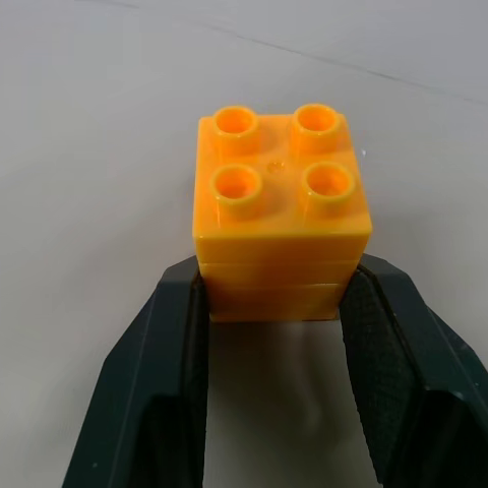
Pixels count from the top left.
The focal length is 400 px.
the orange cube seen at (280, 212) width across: 3 cm
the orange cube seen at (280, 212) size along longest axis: 5 cm
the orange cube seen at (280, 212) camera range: 7 cm
